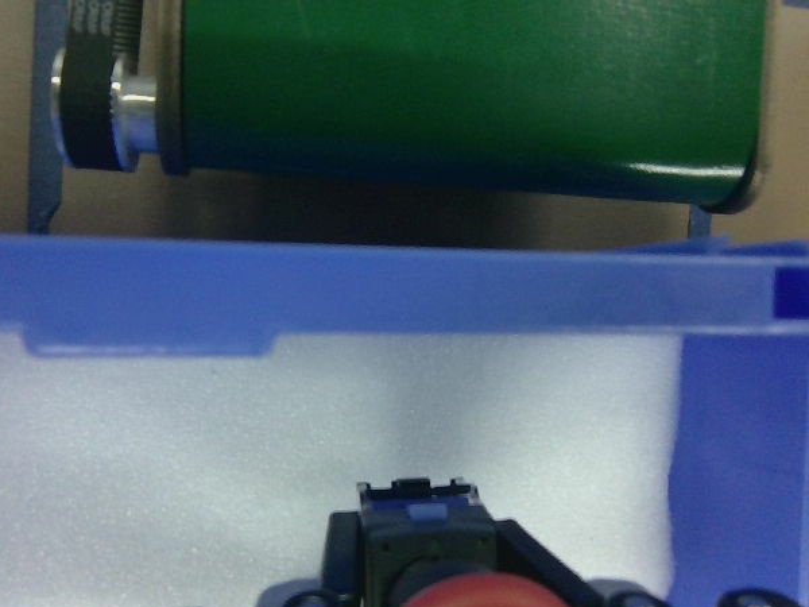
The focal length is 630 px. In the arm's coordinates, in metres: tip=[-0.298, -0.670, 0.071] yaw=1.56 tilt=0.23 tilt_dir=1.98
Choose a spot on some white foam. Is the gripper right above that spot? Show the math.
White foam: pixel (124, 493)
Where the gripper would land: (427, 551)
Offset right in the picture ~ -0.084 m
Offset up in the picture ~ 0.006 m
Picture right, in the arm's axes = (cos(yaw), sin(yaw)) = (cos(1.56), sin(1.56)) = (0.011, 1.000)
Picture up, in the arm's axes = (-sin(yaw), cos(yaw)) = (-1.000, 0.011)
Move = offset right * picture right + offset up * picture up = -0.084 * (0.011, 1.000) + 0.006 * (-1.000, 0.011) = (-0.007, -0.084) m
Target = tip + move = (-0.298, -0.670) + (-0.007, -0.084) = (-0.305, -0.754) m
Length of the move = sqrt((-0.007)**2 + (-0.084)**2) = 0.084 m
Lined up (within 0.02 m)? 0.084 >= 0.02, so no
